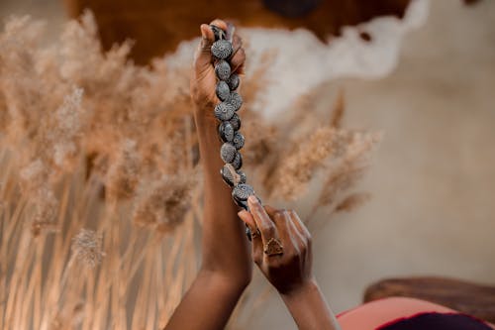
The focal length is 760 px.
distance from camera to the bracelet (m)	0.857
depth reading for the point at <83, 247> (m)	0.965
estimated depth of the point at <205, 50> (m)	0.888
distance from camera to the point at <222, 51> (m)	0.856
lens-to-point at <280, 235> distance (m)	0.765
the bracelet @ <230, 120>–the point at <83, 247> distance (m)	0.265
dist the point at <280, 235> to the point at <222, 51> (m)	0.226
